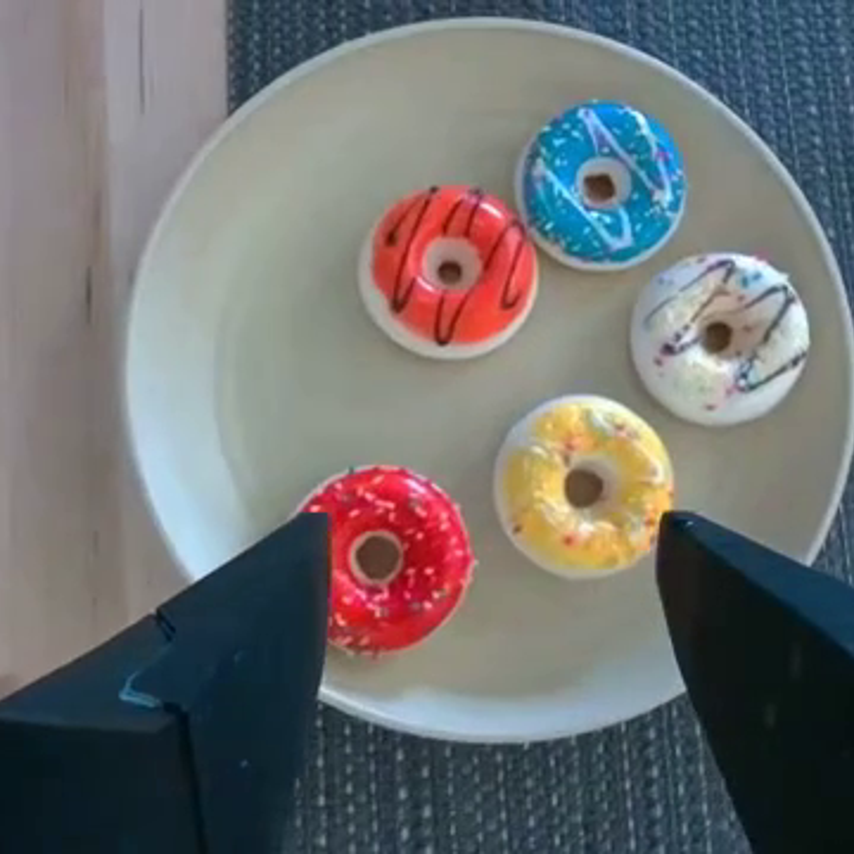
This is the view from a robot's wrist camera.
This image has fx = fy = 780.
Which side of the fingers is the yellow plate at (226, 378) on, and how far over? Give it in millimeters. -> My estimate is 70 mm left.
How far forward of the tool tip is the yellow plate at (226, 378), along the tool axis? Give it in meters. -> Approx. 0.114 m.
